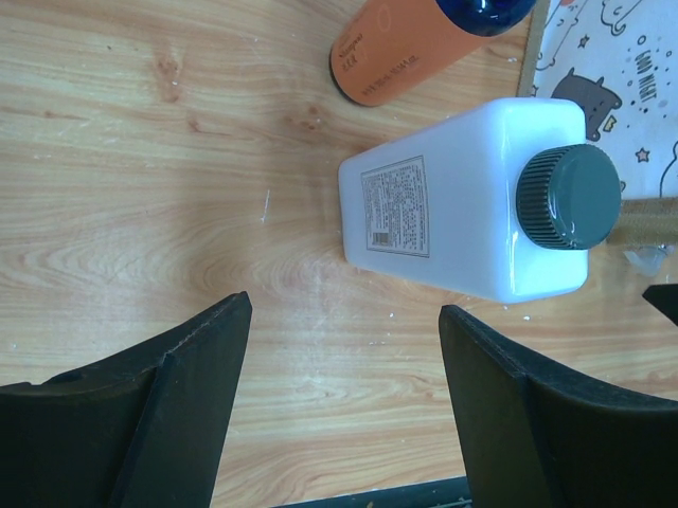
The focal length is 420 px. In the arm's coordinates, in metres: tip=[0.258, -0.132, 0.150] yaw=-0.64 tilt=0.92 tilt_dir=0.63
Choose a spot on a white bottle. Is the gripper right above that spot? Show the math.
White bottle: at (436, 212)
Where the gripper would land: (271, 281)
Gap right in the image: about 0.049 m
Gap up in the image: about 0.039 m
Image right, in the arm's axes = (cos(yaw), sin(yaw)) = (cos(-0.64), sin(-0.64)) = (0.802, -0.597)
Image up, in the arm's axes = (-sin(yaw), cos(yaw)) = (0.597, 0.802)
Move = gap right * image right + gap up * image up = 0.049 * (0.802, -0.597) + 0.039 * (0.597, 0.802) = (0.063, 0.002) m
Goal = tip + move = (0.258, -0.132) + (0.063, 0.002) = (0.321, -0.130) m
Length of the move = sqrt(0.063^2 + 0.002^2) = 0.063 m
Lined up (within 0.02 m)? 0.063 >= 0.02, so no
